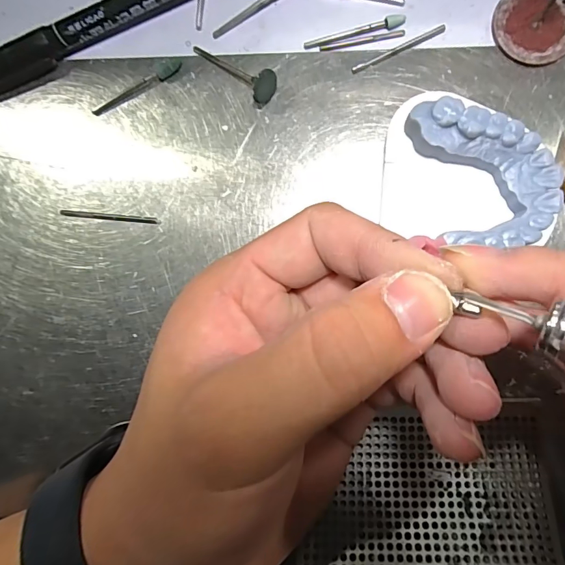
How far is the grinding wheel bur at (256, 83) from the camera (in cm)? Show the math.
Opposite edges: (194, 46), (265, 105)
Real size ≈ 4.0 cm
Apparent size = sqrt((265 - 194)^2 + (105 - 46)^2) = 92 px
Focal length ≈ 410 px
Depth = focal length * real size / apparent size = 410 * 4.0 / 92 = 17.8 cm
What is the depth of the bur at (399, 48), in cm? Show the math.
Opposite edges: (352, 72), (445, 27)
Real size ≈ 4.5 cm
Apparent size = sqrt((445 - 352)^2 + (72 - 27)^2) = 103 px
Depth = focal length * real size / apparent size = 410 * 4.5 / 103 = 17.9 cm
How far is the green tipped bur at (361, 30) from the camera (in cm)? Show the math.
Opposite edges: (306, 49), (405, 18)
Real size ≈ 4.5 cm
Apparent size = sqrt((405 - 306)^2 + (49 - 18)^2) = 104 px
Depth = focal length * real size / apparent size = 410 * 4.5 / 104 = 17.7 cm
